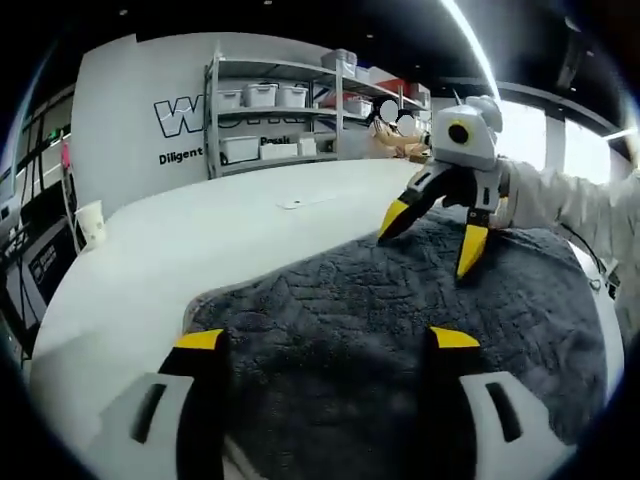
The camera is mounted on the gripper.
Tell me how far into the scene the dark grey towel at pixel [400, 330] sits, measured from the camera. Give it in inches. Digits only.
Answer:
4.6
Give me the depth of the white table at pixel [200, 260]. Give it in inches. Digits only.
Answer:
7.9
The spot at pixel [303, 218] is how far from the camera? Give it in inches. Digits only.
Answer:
12.1
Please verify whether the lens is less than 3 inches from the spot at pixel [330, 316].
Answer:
No.
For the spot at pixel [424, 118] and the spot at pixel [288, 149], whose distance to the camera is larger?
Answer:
spot at pixel [424, 118]
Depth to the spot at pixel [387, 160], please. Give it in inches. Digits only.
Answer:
50.1
